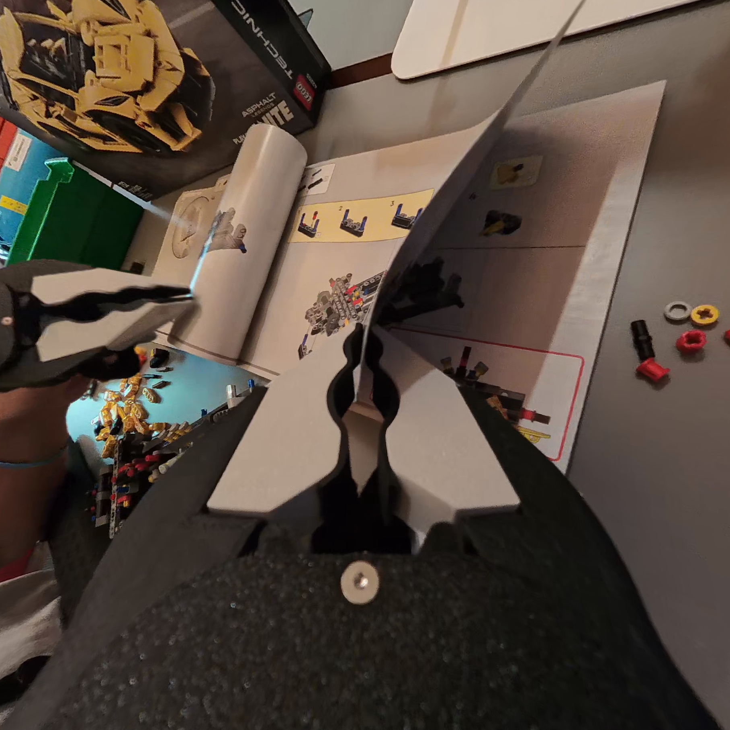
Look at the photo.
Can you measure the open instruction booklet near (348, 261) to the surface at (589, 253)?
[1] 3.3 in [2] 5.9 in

2

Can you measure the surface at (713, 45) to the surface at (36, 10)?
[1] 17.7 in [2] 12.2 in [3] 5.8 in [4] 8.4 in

1

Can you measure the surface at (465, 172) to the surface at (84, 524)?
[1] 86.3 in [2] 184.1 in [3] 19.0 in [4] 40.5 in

3

